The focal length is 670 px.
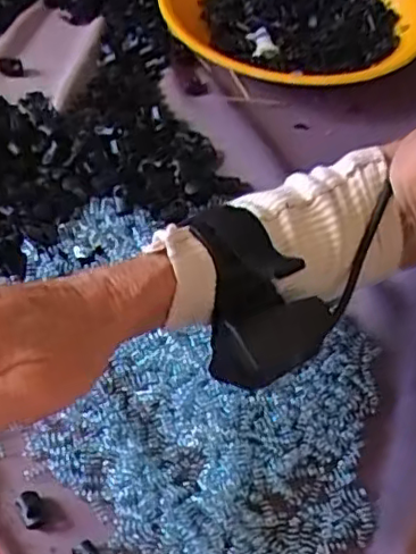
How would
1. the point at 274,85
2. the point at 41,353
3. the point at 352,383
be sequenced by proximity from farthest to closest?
the point at 274,85, the point at 352,383, the point at 41,353

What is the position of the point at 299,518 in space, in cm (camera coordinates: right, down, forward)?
(5.2, 13.6, 36.4)

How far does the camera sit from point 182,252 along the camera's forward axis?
1.051 ft

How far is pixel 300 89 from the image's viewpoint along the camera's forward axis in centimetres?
58.2

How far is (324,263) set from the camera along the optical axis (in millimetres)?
364

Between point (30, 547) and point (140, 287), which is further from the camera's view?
point (30, 547)

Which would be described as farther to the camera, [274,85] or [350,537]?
[274,85]

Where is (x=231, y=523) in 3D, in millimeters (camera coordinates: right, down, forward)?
(13, 136, 354)

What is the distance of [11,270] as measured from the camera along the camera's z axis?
46.8cm

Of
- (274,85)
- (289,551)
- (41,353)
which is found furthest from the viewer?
(274,85)

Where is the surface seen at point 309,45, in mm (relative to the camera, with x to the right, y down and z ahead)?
(93, -207, 641)

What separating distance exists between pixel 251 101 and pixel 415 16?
0.189 m

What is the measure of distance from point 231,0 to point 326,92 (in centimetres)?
16.3

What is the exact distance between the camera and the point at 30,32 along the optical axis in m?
0.661

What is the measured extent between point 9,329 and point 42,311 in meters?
0.018

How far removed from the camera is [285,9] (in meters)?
0.673

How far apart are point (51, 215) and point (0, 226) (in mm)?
38

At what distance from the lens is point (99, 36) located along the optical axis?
653mm

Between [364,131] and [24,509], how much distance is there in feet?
1.378

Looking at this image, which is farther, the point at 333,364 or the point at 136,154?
the point at 136,154

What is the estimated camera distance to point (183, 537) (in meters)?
0.349

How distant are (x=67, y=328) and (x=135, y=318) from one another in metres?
0.043

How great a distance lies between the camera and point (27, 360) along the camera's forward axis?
0.248 m
